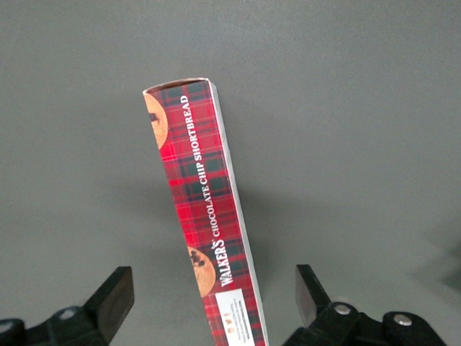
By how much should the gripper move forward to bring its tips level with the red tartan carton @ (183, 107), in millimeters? about 26 mm
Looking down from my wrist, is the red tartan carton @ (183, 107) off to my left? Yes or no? yes
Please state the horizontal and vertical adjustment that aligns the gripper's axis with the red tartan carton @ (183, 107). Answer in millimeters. left: 18 mm; up: 92 mm
